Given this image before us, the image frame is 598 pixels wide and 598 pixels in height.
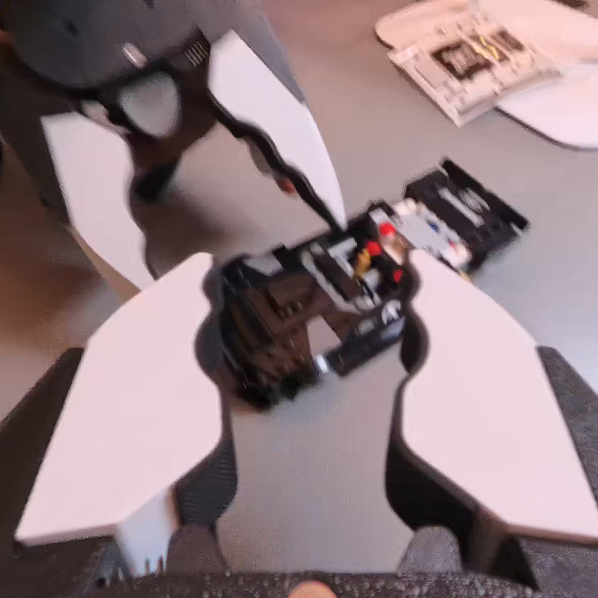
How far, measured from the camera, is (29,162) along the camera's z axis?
0.177 m

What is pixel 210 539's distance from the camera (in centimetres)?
6.1

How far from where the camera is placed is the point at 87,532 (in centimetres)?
6.3

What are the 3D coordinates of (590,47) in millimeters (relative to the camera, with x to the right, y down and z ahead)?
(240, -207, 370)

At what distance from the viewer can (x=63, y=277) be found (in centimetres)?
26.6

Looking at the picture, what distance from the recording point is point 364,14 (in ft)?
1.412

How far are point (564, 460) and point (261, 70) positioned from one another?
0.597 ft

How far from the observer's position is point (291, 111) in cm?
19.9

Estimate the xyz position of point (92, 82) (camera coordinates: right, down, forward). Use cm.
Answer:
(-7.8, -8.2, 17.6)

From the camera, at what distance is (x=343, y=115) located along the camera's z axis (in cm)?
34.2

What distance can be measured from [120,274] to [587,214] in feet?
0.872

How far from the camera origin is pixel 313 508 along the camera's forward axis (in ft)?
0.631

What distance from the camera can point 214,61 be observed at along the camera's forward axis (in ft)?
0.621

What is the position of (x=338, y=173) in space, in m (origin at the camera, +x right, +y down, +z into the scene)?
(0.026, -0.084, 0.306)

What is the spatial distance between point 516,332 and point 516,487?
1.47 inches
